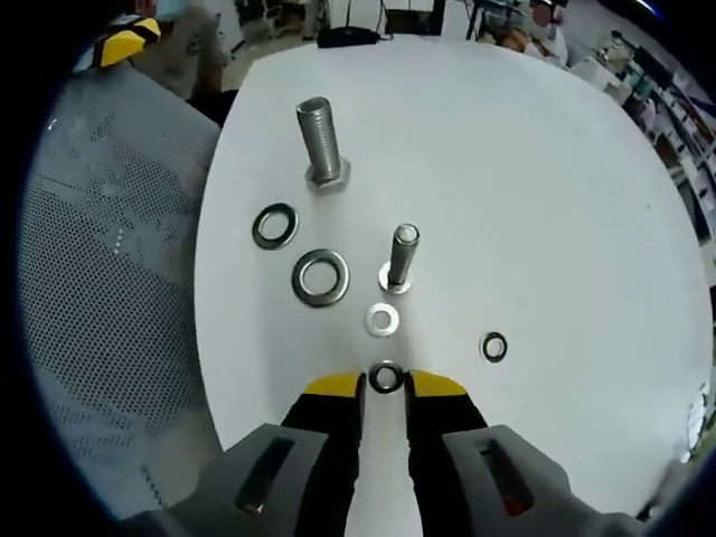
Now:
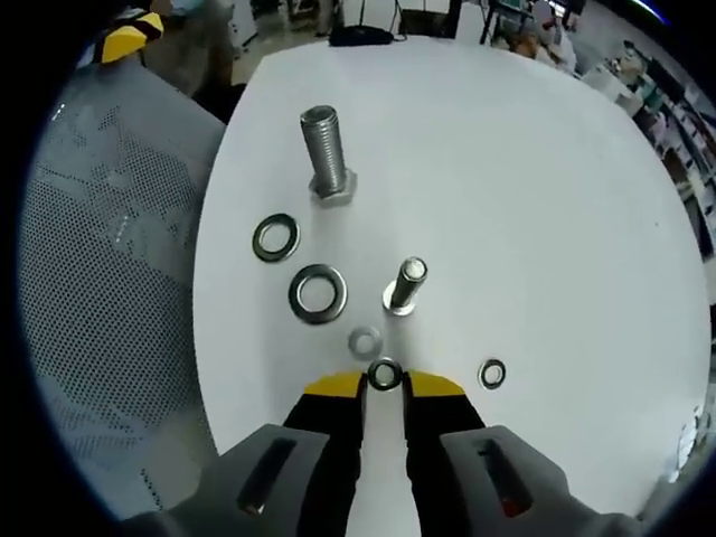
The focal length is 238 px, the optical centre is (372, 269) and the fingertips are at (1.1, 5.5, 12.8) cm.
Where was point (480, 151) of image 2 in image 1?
[470, 138]
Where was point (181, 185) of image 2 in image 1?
[177, 193]
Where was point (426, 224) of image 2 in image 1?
[420, 207]
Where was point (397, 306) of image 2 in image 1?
[394, 284]
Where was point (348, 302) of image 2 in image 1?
[350, 284]
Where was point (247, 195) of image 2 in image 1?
[246, 186]
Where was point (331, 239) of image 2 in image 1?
[329, 225]
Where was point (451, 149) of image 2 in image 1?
[441, 137]
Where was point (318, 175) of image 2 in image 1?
[314, 163]
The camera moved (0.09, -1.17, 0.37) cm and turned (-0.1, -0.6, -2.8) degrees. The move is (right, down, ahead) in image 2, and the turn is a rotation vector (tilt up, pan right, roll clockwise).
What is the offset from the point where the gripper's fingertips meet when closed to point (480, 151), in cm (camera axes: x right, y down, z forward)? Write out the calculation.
Match in image 1: (470, 138)
Lens distortion: too large to triangulate
Depth by eye: about 18.1 cm
Right of the camera: about 9.8 cm
Down from the camera: about -10.8 cm
From the fingertips = (right, down, depth) - fingertips = (9.8, -10.8, 18.1) - (1.1, 5.5, 12.8) = (8.7, -16.3, 5.3) cm
Between the fingers? no
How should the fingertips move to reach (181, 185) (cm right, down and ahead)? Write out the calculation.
Match in image 1: (177, 193)
Lens distortion: too large to triangulate
Depth by eye: about 16.6 cm
Right of the camera: about -18.9 cm
Down from the camera: about -8.4 cm
From the fingertips = (right, down, depth) - fingertips = (-18.9, -8.4, 16.6) - (1.1, 5.5, 12.8) = (-20.0, -13.9, 3.8) cm
Between the fingers? no
